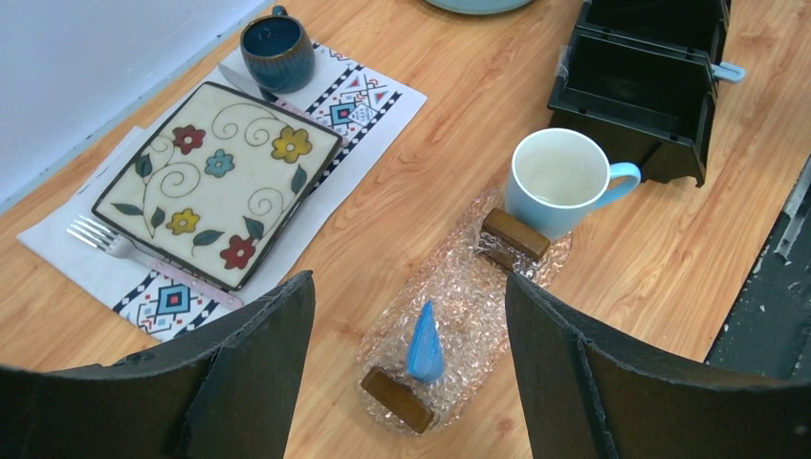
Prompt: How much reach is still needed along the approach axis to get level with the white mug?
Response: 0.219 m

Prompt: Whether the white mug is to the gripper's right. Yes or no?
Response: Yes

